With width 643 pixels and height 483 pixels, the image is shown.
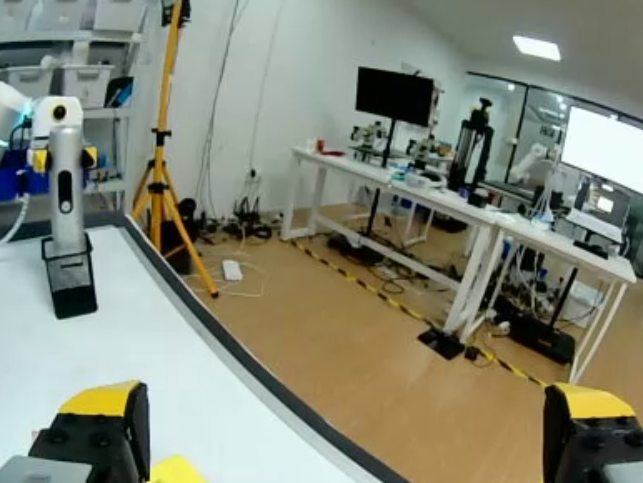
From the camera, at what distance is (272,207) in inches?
130.69

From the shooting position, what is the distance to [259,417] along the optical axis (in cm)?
34.1

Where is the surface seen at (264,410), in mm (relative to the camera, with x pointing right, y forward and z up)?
(-65, 350, -185)

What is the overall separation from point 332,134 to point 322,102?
0.38 metres

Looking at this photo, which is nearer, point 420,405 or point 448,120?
point 420,405

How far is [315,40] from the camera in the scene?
2938mm

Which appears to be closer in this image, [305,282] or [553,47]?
[305,282]

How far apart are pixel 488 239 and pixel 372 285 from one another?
0.92 meters

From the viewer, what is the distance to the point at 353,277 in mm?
2432

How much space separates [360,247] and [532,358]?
5.385 feet

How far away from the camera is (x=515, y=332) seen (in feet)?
6.45

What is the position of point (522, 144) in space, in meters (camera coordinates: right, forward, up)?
(3.181, 4.795, 1.563)

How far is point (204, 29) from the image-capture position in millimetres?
2191

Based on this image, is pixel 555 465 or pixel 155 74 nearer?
pixel 555 465

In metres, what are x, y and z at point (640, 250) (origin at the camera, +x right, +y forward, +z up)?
(4.769, 3.654, -0.158)

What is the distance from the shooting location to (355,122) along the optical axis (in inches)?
146.65

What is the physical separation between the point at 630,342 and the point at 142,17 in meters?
4.10

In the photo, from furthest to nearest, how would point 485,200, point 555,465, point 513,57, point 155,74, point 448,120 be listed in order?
point 448,120 > point 513,57 > point 155,74 > point 485,200 > point 555,465

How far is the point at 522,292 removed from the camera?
2414 mm

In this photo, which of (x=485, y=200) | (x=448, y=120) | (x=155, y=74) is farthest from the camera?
(x=448, y=120)

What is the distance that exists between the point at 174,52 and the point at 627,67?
481.9 cm

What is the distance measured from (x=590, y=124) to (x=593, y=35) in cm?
232.4

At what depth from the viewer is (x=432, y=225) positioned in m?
4.10
